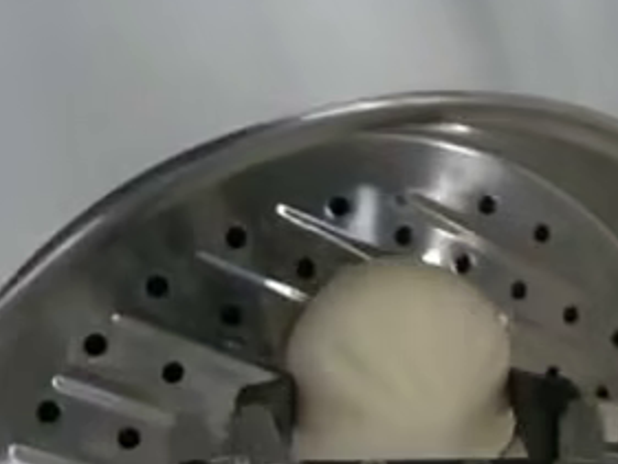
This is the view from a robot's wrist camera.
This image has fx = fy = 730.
- How far from the camera would you say point column 62, row 221 is? Tell me briefly.
- Somewhere near 0.362m.
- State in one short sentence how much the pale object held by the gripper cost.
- The photo doesn't show what it cost, so I can't tell.
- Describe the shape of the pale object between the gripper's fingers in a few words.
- Rounded, like a dome
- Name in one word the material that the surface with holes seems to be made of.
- Metal
- Quick one: point column 579, row 36 or the perforated tray at column 128, row 361, which is farther out from the camera? Tell me briefly.
- The more distant is point column 579, row 36.
- Hey, which is nearer the camera, point column 357, row 49 or point column 390, row 238? Tell me briefly.
- Point column 390, row 238, it seems.
